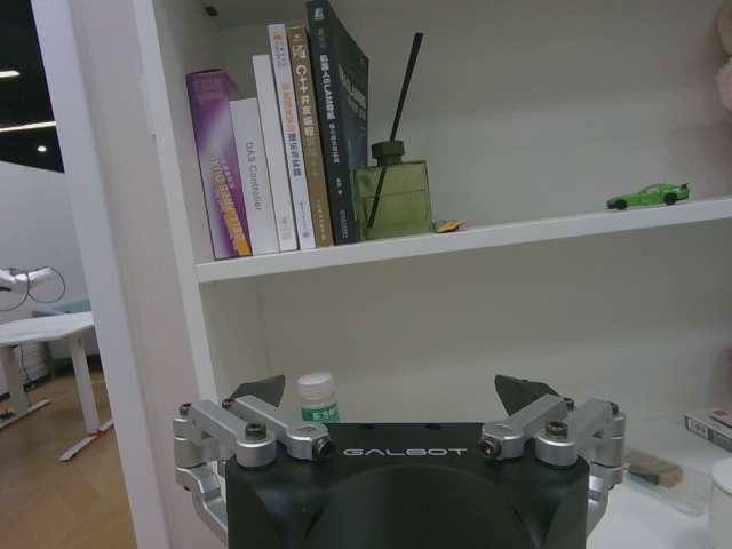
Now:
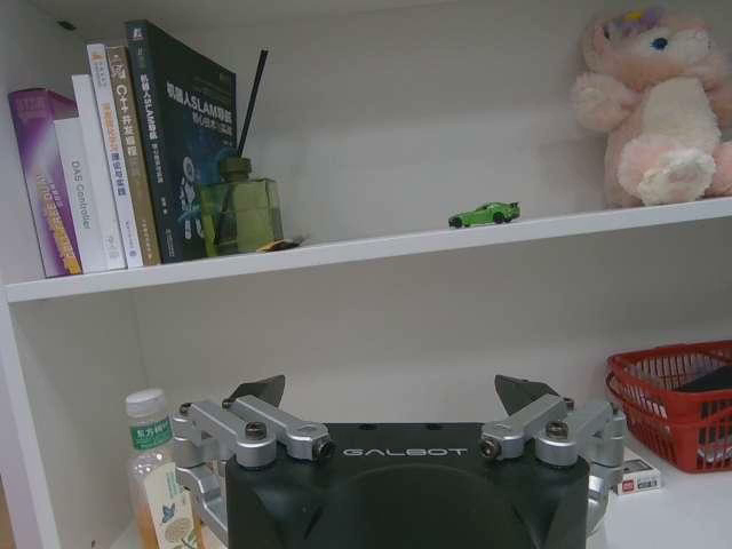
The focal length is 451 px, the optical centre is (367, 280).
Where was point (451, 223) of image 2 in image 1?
[611, 205]
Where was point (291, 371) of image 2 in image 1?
[414, 358]
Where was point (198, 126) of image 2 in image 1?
[350, 109]
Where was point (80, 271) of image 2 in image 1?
[249, 253]
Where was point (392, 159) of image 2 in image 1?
[521, 145]
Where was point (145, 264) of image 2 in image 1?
[318, 246]
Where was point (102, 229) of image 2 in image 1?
[275, 210]
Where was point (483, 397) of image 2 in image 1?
[604, 384]
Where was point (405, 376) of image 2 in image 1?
[527, 363]
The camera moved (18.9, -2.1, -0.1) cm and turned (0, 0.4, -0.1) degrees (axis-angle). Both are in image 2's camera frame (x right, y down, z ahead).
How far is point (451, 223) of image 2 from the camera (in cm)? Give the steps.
Match in image 1: (611, 205)
Lens distortion: small
Without the rotation = (611, 205) rotated by (0, -0.4, 0.1) degrees = (607, 206)
Parallax in x = 607 − 451 = 156 px
Pixels from centre = 607 − 367 = 240 px
Depth = (focal length × move right − pixels from centre × move ahead) ÷ parallax = (451 × 18.9 − 240 × (-0.1)) ÷ 156 = (8523.9 − (-24)) ÷ 156 = 8547.9 ÷ 156 = 54.8 cm
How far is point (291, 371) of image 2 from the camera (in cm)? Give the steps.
Match in image 1: (414, 358)
Lens distortion: small
Without the rotation = (414, 358) rotated by (0, -0.4, 0.1) degrees = (411, 358)
Parallax in x = 411 − 291 = 120 px
Pixels from centre = 411 − 367 = 44 px
Depth = (focal length × move right − pixels from centre × move ahead) ÷ parallax = (451 × 18.9 − 44 × (-0.1)) ÷ 120 = (8523.9 − (-4.4)) ÷ 120 = 8528.3 ÷ 120 = 71.1 cm
